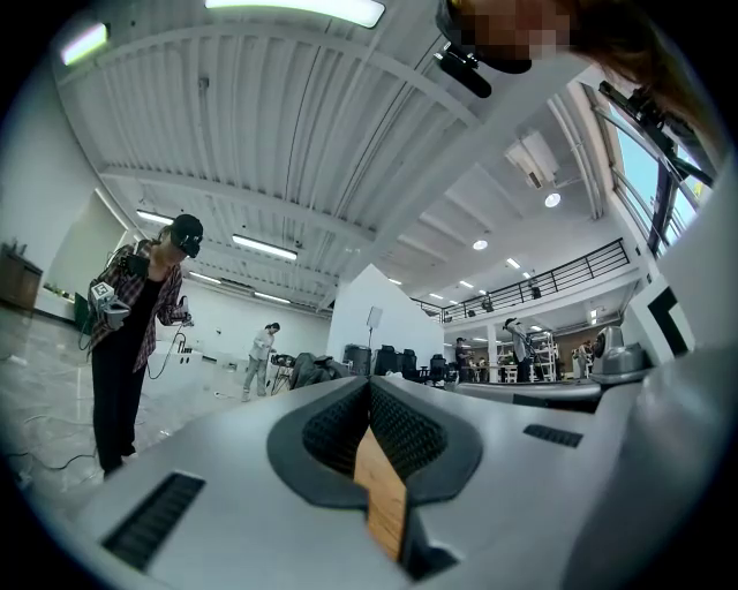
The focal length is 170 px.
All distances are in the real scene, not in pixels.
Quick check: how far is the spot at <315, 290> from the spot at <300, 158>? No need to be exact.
~3.6 meters
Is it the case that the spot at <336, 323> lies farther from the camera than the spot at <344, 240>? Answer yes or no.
Yes
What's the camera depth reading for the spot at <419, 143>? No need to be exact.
~1.4 meters
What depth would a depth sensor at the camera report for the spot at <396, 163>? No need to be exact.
~1.6 meters
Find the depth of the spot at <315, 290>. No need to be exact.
~4.8 meters
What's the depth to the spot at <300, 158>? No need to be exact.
~1.6 meters
